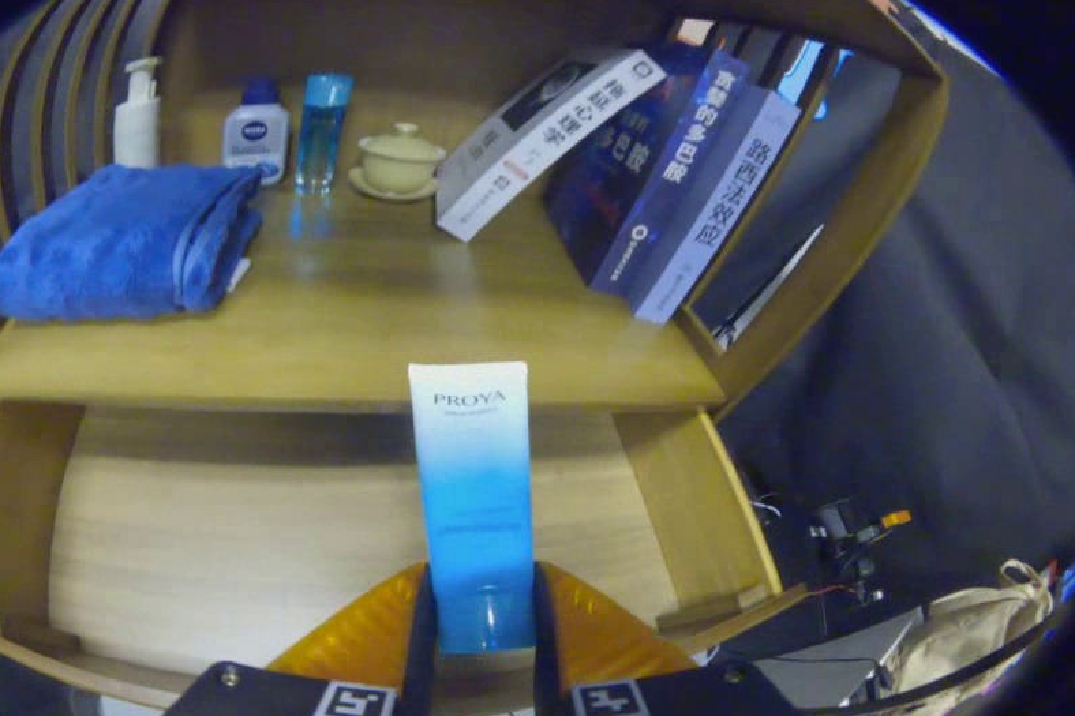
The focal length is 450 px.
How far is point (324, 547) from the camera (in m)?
0.280
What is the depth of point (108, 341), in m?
0.196
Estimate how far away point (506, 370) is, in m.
0.140
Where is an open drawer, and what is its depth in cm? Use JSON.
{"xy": [178, 535], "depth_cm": 24.5}
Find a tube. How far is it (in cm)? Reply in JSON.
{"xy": [474, 501], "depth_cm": 14.0}
